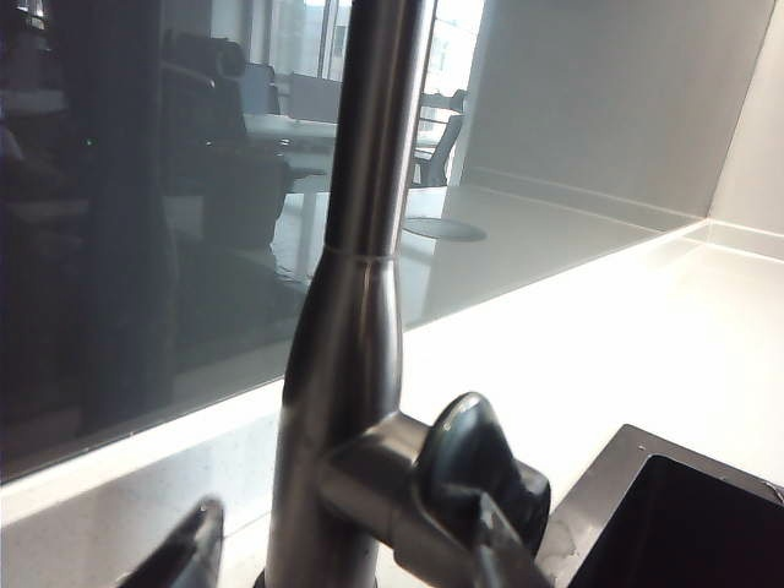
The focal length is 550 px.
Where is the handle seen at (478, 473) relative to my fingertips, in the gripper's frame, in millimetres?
27 millimetres to the right, 24 millimetres down and 33 millimetres forward
